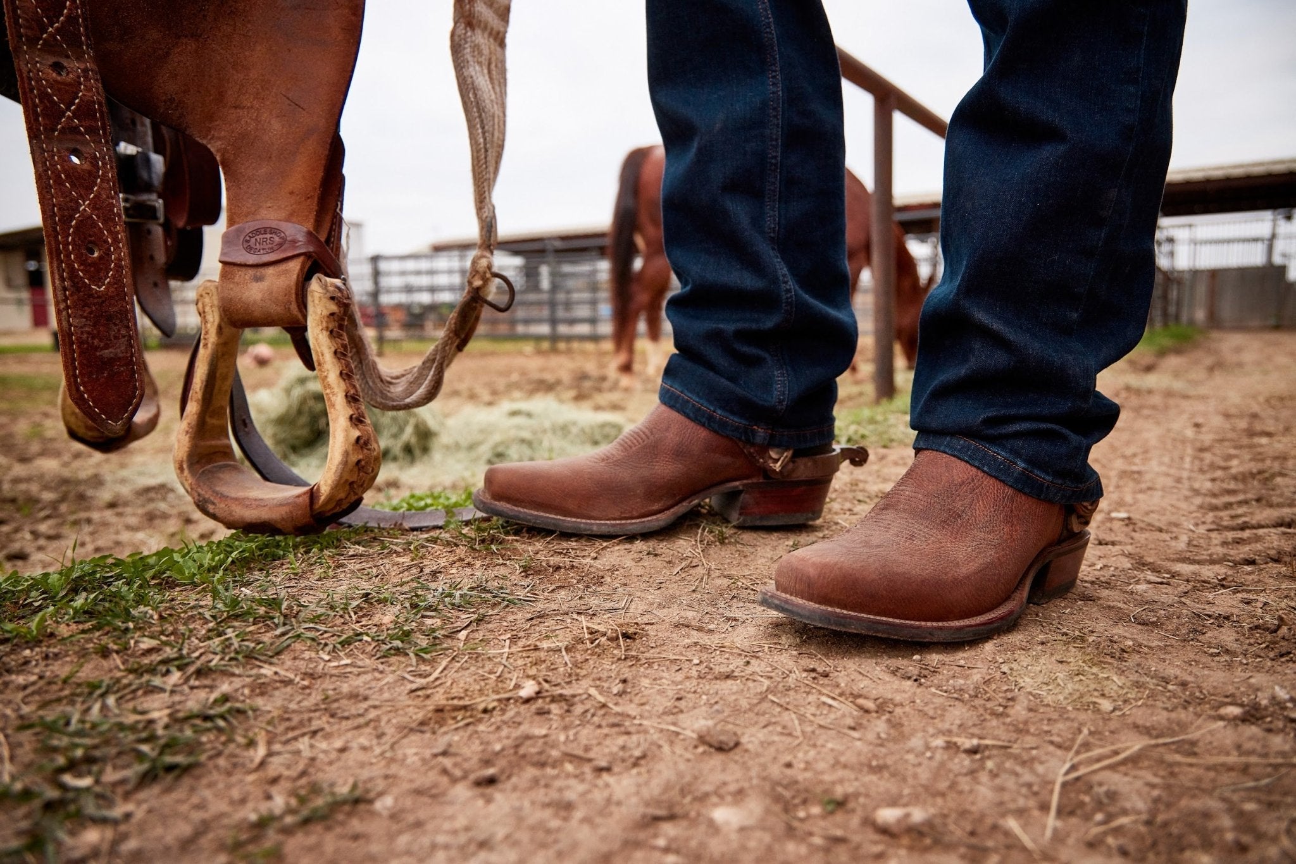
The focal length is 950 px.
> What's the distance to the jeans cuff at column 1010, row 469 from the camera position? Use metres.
about 0.75 meters
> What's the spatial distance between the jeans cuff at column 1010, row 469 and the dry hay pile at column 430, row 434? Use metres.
about 1.47 meters
